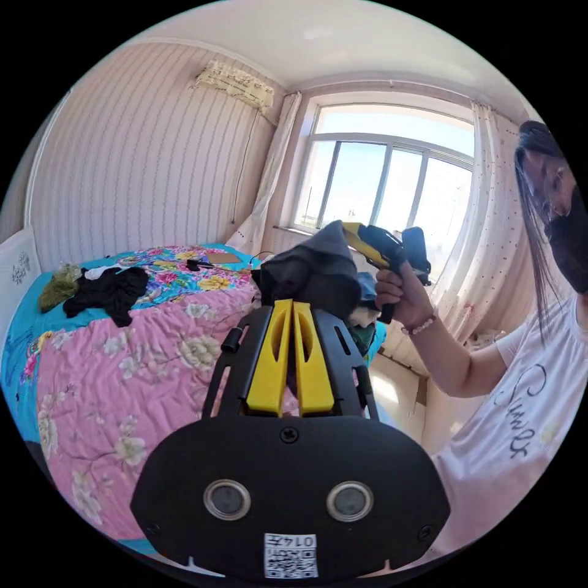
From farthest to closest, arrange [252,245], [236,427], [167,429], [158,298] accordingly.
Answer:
[252,245] > [158,298] > [167,429] > [236,427]

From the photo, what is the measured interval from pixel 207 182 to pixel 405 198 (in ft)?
7.016

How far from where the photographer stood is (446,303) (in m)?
1.118

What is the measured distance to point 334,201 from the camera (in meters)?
1.853

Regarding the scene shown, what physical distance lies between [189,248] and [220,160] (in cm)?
110.9

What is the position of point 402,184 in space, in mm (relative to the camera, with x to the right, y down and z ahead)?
(1083, -1177, 1331)

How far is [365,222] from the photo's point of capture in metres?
1.684

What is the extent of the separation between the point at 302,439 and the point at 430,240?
1847mm

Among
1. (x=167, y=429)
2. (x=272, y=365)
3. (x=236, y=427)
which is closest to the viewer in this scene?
(x=236, y=427)

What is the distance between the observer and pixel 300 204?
6.867 ft

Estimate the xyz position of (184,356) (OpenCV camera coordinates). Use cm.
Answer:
(-40.7, 20.7, 52.9)

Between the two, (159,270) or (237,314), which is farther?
(159,270)

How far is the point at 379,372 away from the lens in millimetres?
1436

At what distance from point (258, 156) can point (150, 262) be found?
1.893 meters

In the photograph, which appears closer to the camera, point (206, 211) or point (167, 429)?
point (167, 429)

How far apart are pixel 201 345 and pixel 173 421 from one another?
12.63 inches

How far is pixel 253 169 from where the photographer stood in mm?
1868

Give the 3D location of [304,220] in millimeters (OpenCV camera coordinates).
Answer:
(109, -1047, 2151)

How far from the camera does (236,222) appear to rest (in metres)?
2.094

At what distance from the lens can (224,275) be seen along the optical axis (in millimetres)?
1224

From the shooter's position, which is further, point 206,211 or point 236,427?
point 206,211

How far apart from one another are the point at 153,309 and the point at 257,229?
1760mm

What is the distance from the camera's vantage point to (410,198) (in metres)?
1.319
